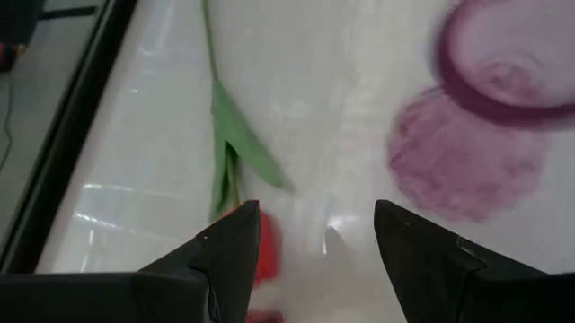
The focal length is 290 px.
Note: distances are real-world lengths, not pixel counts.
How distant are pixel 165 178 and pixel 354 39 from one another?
0.169m

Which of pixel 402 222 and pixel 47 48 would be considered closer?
pixel 402 222

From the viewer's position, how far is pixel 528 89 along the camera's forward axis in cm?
15.6

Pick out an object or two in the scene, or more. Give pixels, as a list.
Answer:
- red tulip (261, 256)

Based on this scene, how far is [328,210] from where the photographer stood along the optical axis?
0.174 meters

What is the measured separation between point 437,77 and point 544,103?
0.054m

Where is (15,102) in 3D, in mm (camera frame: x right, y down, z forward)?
(-1706, -383, 1789)

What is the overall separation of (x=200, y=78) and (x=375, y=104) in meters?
0.139

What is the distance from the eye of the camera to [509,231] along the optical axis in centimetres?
14.3

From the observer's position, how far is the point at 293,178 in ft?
0.610

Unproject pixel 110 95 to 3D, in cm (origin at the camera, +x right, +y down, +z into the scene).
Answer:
(-16.2, -6.2, 26.1)

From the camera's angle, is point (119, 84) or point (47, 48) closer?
point (119, 84)

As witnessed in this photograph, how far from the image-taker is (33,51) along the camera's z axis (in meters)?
1.872

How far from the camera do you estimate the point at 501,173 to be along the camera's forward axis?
0.493 feet

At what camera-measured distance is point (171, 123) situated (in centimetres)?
23.0

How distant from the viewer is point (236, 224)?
8.3 centimetres

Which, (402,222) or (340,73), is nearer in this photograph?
(402,222)

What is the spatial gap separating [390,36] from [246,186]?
137 mm
